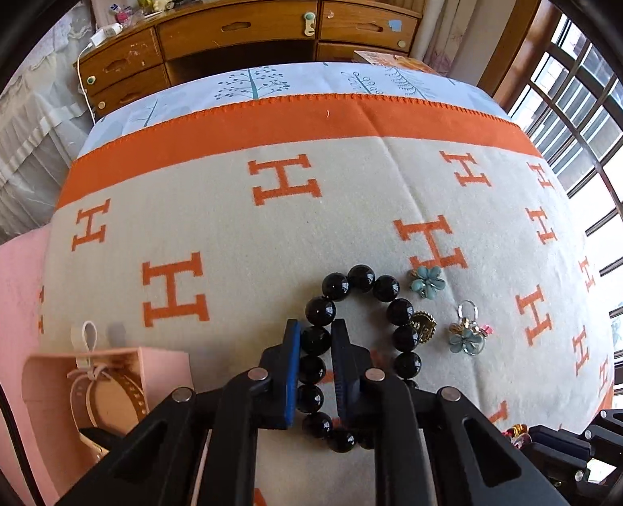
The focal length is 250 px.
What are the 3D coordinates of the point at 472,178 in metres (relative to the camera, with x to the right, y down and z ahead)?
(0.152, -0.073, 0.191)

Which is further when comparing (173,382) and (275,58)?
(275,58)

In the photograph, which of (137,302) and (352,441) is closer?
(352,441)

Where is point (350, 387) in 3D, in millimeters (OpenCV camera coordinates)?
(13, 43, 71)

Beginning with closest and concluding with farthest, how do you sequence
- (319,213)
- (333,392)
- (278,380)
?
1. (278,380)
2. (333,392)
3. (319,213)

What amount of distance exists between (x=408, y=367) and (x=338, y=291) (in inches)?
2.21

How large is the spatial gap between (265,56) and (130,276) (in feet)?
2.828

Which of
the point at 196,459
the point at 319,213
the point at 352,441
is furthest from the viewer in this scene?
the point at 319,213

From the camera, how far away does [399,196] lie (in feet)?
0.565

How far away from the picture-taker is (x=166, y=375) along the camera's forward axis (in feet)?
0.291

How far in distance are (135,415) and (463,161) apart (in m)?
0.335

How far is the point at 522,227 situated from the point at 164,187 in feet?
1.050

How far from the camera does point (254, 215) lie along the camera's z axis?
15.8 centimetres

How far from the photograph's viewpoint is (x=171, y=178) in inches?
6.64

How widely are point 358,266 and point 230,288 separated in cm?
7.4

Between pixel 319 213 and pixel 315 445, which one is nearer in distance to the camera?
pixel 315 445

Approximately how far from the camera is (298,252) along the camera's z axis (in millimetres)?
149

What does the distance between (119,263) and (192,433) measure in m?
0.141

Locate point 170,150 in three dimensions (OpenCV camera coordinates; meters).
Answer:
(-0.125, -0.093, 0.182)

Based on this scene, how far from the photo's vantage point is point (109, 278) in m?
0.133

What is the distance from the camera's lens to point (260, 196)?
0.164 metres

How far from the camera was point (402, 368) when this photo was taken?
11.4 centimetres

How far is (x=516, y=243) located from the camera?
0.544ft
